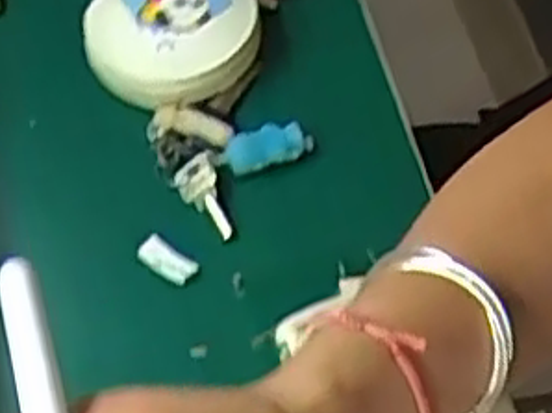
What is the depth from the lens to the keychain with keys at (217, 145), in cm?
48.2
